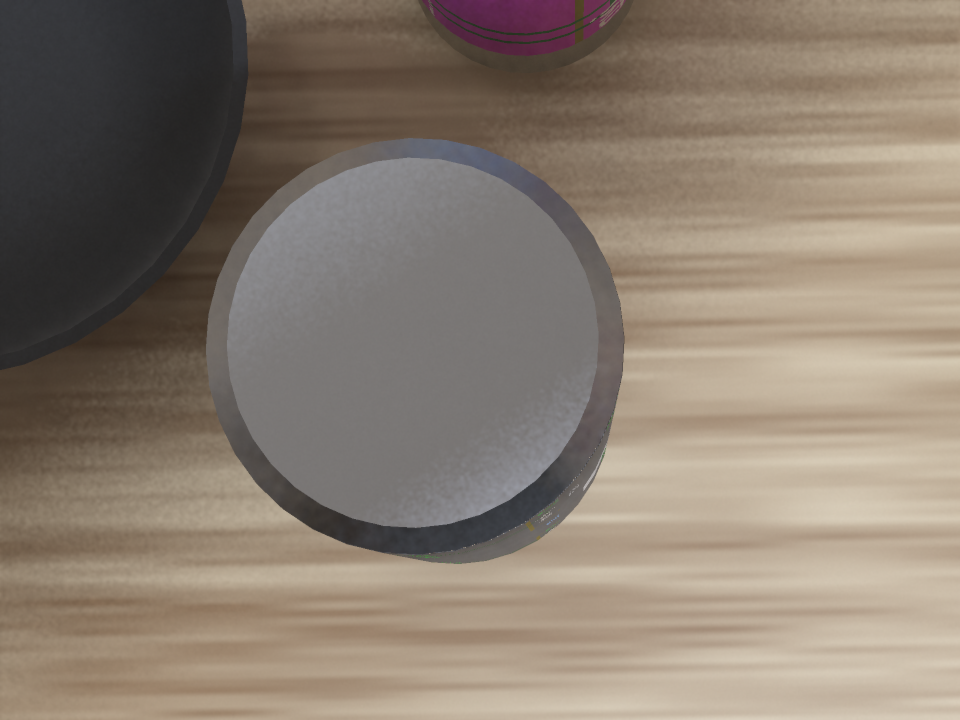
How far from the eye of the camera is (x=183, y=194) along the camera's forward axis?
0.43 metres

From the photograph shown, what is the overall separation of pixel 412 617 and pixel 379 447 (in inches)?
4.93

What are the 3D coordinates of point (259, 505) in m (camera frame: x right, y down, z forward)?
(-0.047, 0.031, 0.441)

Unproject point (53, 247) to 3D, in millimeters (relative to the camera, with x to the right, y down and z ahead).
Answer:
(-92, -24, 444)

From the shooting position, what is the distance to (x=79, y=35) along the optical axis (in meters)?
0.45

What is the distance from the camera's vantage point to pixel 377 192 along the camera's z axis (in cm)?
32.3

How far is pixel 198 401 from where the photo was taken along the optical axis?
1.458 ft

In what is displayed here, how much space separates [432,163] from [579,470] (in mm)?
53

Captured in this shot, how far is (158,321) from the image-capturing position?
0.45 metres

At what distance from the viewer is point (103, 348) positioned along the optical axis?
1.465 ft

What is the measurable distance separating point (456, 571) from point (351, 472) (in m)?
0.12

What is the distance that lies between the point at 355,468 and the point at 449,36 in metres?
0.15

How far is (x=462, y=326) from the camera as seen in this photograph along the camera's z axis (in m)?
0.32

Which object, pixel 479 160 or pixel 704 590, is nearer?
pixel 479 160

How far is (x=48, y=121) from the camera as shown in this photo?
44.9 centimetres

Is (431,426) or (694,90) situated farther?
(694,90)
